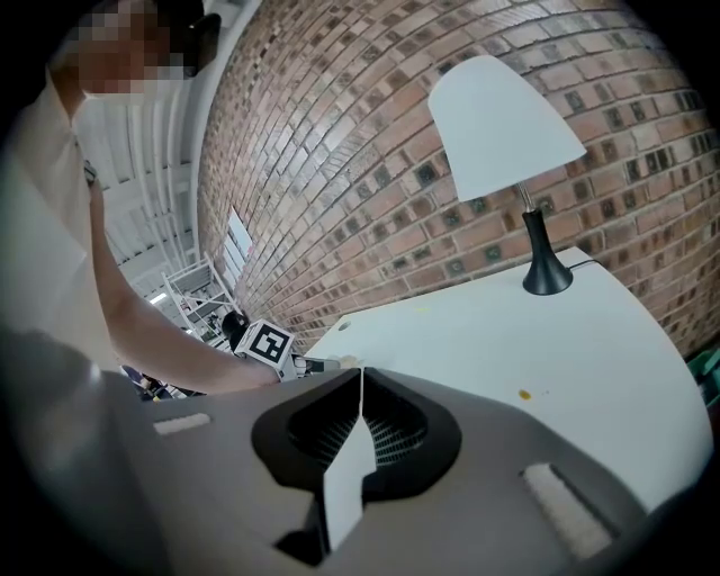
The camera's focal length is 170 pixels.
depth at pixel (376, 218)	47.1cm
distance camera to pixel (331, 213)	53.9cm
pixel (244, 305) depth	171.7cm
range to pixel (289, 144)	48.0cm
